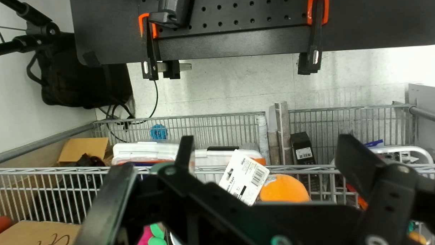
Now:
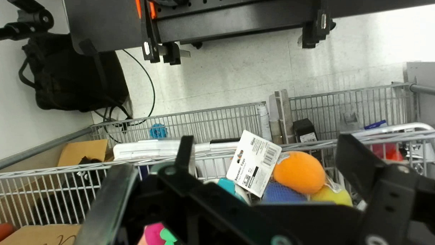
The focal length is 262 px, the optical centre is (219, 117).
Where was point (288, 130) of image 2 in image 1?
[286, 142]
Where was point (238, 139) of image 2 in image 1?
[233, 150]
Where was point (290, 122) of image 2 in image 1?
[287, 134]
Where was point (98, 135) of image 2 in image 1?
[100, 132]
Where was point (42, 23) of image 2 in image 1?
[48, 36]
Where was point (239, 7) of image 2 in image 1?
[237, 33]
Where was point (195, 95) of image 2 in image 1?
[197, 99]
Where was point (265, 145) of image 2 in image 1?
[254, 166]
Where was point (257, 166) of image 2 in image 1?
[245, 186]
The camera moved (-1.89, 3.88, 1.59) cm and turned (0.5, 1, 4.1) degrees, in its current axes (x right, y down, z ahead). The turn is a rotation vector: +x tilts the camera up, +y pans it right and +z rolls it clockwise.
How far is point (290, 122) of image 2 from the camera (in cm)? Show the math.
Match in image 1: (287, 134)
Lens distortion: small
Corrected for the turn = (287, 134) rotated by (-0.5, -1, -4.1) degrees = (283, 131)
Disparity in y = 131 - 122 = 9 px, too small to triangulate
Depth: about 100.5 cm
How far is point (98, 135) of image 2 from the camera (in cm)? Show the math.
Match in image 1: (100, 132)
Lens distortion: small
Corrected for the turn = (100, 132) rotated by (-0.5, -1, -4.1) degrees = (96, 143)
Disparity in y = 143 - 135 = 8 px, too small to triangulate
Depth: about 127.5 cm
